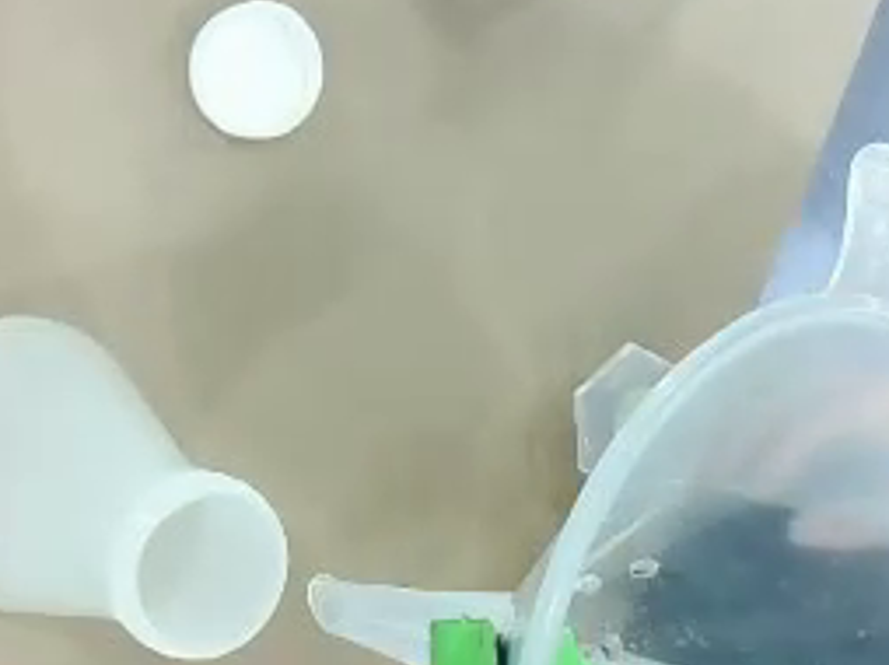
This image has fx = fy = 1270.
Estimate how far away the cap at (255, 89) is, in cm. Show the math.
Physical size ≈ 5.5 cm
Endpoints: (255, 1), (255, 141)
Size in pixels = 141 - 1 = 140 px
Depth = focal length * physical size / size in pixels = 1270 * 5.5 / 140 = 49.9 cm
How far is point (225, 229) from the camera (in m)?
0.48
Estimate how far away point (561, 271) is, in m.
0.59
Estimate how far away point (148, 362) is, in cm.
46.8
